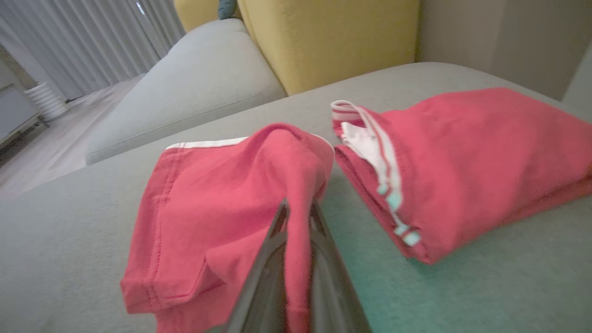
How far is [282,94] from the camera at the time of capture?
621 mm

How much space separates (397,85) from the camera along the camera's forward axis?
1.114ft

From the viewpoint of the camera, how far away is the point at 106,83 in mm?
3119

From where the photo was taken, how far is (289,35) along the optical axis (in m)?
0.47

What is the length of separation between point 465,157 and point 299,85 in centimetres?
45.2

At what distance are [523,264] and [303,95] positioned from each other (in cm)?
34.8

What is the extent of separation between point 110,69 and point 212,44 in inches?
120.17

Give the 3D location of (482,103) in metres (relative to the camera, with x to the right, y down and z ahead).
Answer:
(0.171, -0.075, 0.203)

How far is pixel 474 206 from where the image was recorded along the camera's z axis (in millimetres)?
136

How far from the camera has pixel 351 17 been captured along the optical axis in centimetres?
44.4

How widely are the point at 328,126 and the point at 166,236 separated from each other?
8.47 inches

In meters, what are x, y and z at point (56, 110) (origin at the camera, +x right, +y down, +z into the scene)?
(-2.807, -0.875, 2.531)

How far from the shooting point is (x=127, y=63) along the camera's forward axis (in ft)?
10.03

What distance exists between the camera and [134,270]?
0.420 feet

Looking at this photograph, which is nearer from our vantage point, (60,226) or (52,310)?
(52,310)

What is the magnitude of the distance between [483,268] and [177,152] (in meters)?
0.25

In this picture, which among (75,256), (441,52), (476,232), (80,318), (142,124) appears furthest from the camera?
(142,124)

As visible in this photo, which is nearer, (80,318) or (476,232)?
(476,232)

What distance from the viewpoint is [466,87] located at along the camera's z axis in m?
0.29

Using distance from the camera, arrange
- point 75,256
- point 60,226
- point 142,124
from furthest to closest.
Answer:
1. point 142,124
2. point 60,226
3. point 75,256

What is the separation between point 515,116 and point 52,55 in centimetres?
449.8

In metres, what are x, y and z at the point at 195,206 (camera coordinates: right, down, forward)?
(-0.059, 0.012, 0.134)

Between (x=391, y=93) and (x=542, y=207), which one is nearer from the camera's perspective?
(x=542, y=207)
